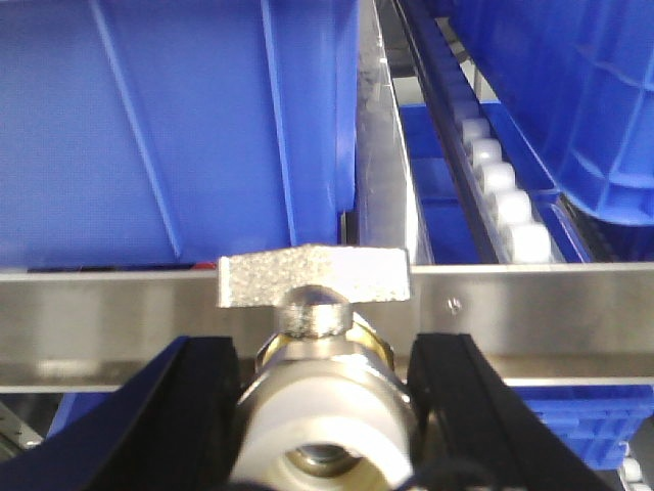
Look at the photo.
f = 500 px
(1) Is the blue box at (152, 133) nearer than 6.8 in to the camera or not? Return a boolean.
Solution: False
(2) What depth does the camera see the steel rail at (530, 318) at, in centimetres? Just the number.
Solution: 26.5
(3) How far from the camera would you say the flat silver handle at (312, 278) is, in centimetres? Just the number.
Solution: 12.3
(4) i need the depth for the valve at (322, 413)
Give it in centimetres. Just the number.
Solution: 8.9
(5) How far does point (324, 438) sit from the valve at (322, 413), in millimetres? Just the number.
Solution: 4
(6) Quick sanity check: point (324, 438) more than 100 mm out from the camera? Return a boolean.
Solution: False
